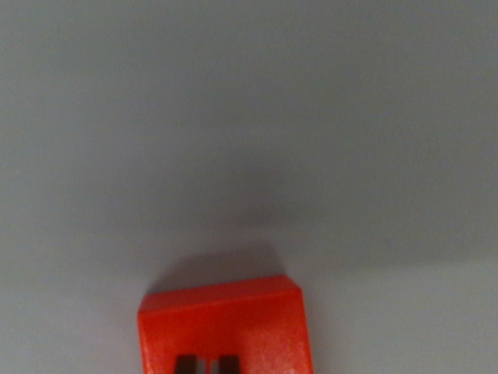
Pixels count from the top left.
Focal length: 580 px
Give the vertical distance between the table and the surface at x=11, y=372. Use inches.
approximately 0.0 inches
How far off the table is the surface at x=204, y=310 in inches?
approximately 0.7 inches
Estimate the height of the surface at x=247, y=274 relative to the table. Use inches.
approximately 0.0 inches
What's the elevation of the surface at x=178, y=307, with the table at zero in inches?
approximately 0.7 inches
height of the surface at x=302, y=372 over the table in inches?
approximately 0.7 inches
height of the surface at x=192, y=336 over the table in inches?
approximately 0.7 inches
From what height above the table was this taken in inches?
approximately 6.8 inches
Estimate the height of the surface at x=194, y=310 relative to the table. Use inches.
approximately 0.7 inches
